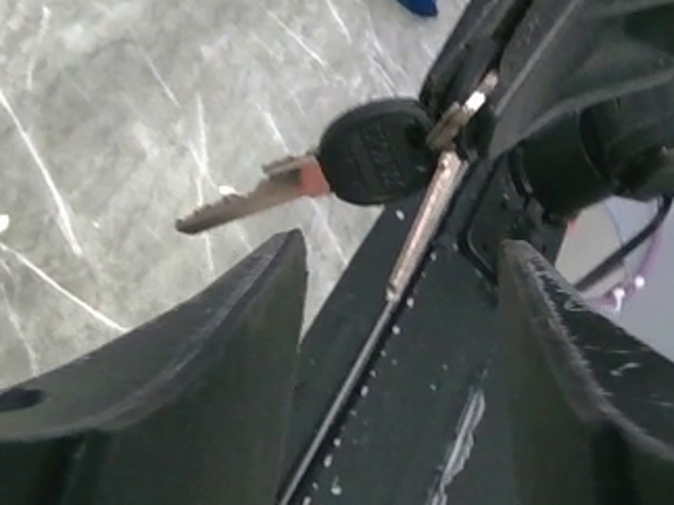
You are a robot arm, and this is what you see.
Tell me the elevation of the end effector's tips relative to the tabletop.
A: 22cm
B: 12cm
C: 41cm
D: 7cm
A
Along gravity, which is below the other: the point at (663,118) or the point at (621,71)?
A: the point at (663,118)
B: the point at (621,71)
A
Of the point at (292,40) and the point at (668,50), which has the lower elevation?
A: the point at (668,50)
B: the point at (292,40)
B
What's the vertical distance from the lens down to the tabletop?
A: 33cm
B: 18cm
A
